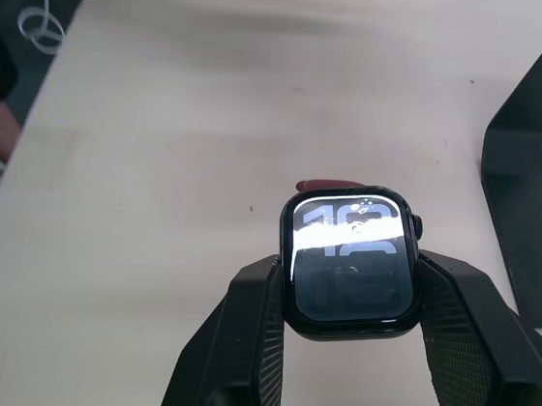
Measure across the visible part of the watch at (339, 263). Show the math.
Actual size: about 3.3 cm
Edges: (282, 263), (415, 263)
Apparent size = 415 - 282 = 133 px
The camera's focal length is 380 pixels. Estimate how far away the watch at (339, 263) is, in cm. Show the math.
Distance from the camera = focal length * actual size / apparent size = 380 * 3.3 / 133 = 9.4 cm
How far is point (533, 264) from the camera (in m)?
0.21
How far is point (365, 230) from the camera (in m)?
0.10
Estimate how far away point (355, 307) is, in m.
0.09
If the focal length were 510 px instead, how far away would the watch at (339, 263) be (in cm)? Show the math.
Distance from the camera = focal length * actual size / apparent size = 510 * 3.3 / 133 = 12.7 cm
